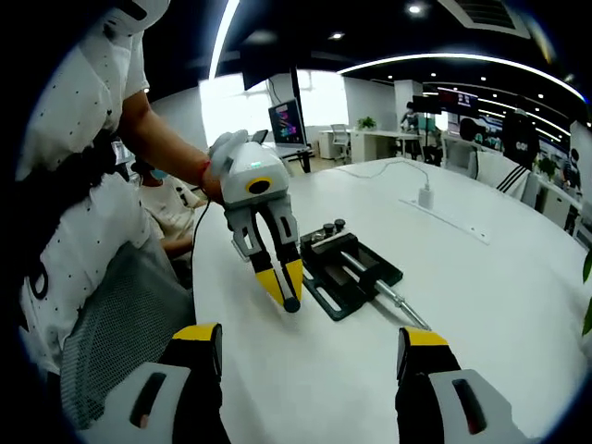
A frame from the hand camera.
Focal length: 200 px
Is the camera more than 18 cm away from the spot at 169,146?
Yes.

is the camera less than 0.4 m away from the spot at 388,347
Yes.

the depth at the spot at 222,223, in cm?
51.9 cm.

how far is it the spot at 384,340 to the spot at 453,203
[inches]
20.9 in.

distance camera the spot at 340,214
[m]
0.491 m.

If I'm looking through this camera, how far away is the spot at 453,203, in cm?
49.4 cm.

